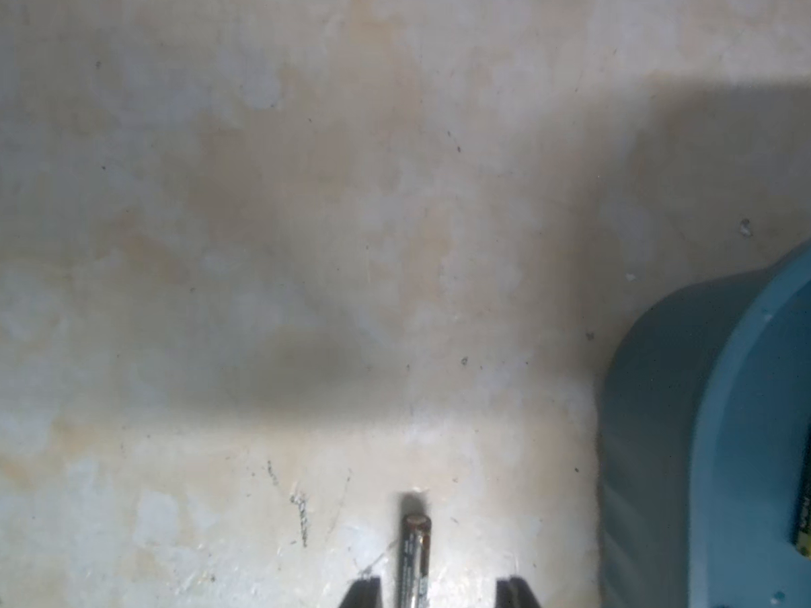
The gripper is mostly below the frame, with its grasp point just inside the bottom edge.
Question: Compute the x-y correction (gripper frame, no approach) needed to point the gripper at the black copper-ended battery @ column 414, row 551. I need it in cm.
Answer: left: 1.1 and down: 3.2

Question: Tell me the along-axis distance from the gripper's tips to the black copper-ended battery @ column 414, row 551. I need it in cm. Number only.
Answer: 3.8

